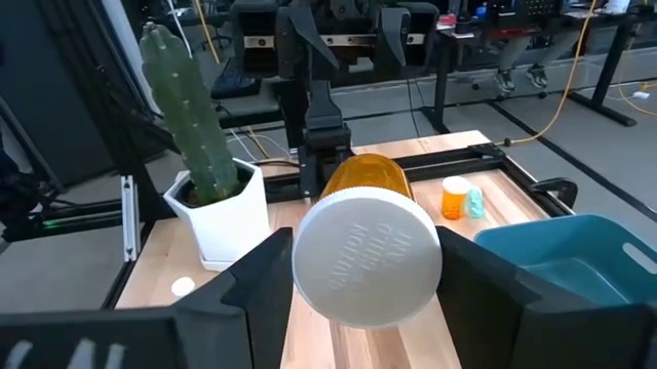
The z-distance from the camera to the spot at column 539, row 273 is 474 mm.
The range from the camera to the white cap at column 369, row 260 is 93 mm.
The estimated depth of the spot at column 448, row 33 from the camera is 2215 mm.
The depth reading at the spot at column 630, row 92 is 3069 mm.
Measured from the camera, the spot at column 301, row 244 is 93 mm away.
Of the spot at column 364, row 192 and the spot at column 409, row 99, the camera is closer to the spot at column 364, row 192.
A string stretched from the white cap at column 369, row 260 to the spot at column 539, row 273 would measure 487 mm.
